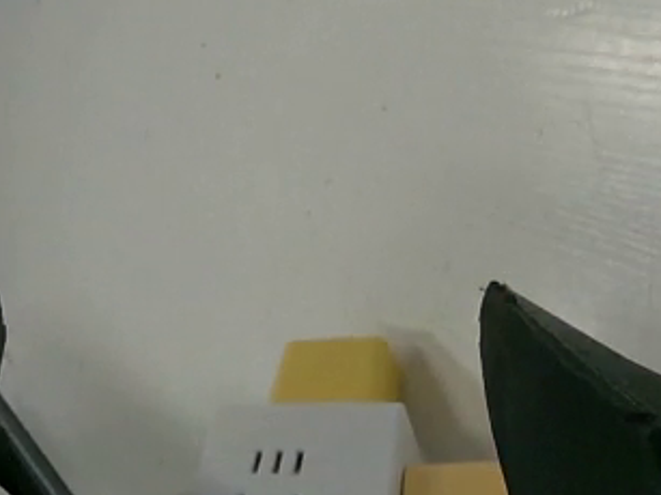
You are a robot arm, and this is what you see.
Input: Can you tell how far pixel column 162, row 489 is from the camera? Reply in plain English.
Output: In this image, the depth of pixel column 162, row 489 is roughly 44.9 centimetres.
Input: Determine whether pixel column 285, row 59 is positioned at a distance of less than 50 centimetres from the camera.
Output: yes
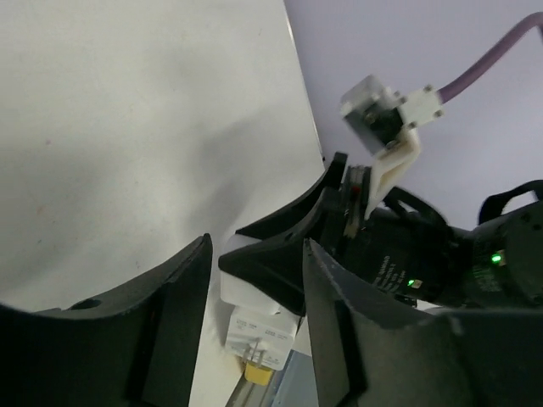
Input: Can you tell how far pixel column 238, row 151 is from the camera? Reply in plain English.
Output: In this image, the depth of pixel column 238, row 151 is roughly 39.5 centimetres.
Input: Determine whether pixel column 332, row 89 is positioned at a distance of less than 100 centimetres from the camera.
Output: yes
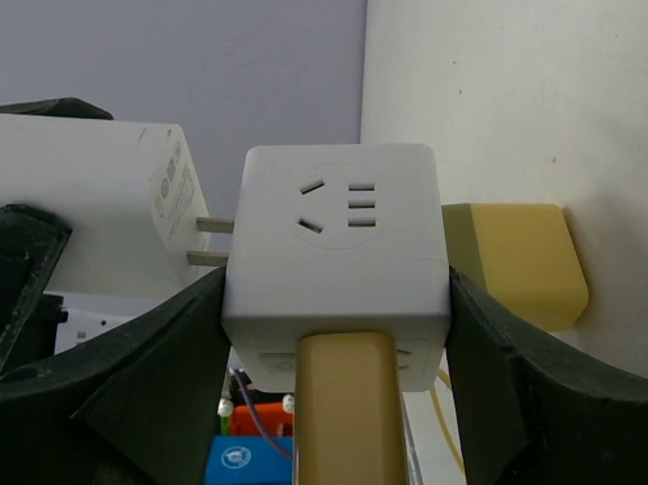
Input: Can you tell how far pixel column 320, row 331 is from the camera? Reply in plain English.
Output: In this image, the depth of pixel column 320, row 331 is roughly 13.0 centimetres.
Input: Determine whether pixel column 414, row 322 is positioned at a distance of less than 20 centimetres from the camera.
Output: yes
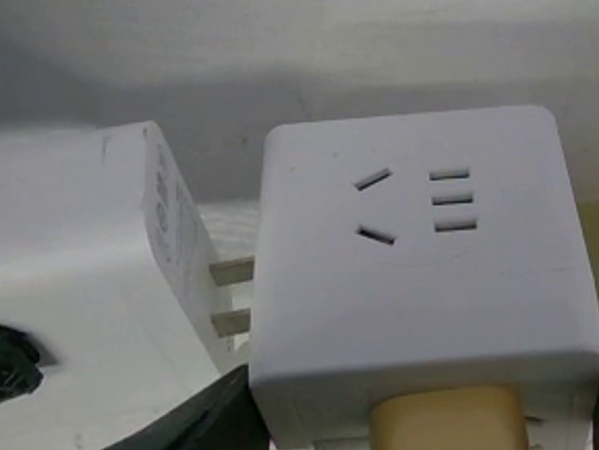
Input: Can you tell how far pixel column 477, row 48 is from the camera? Reply in plain English.
Output: In this image, the depth of pixel column 477, row 48 is roughly 18.6 centimetres.
Input: Determine whether pixel column 355, row 378 is positioned at a distance of less than 30 centimetres from the camera.
Output: yes
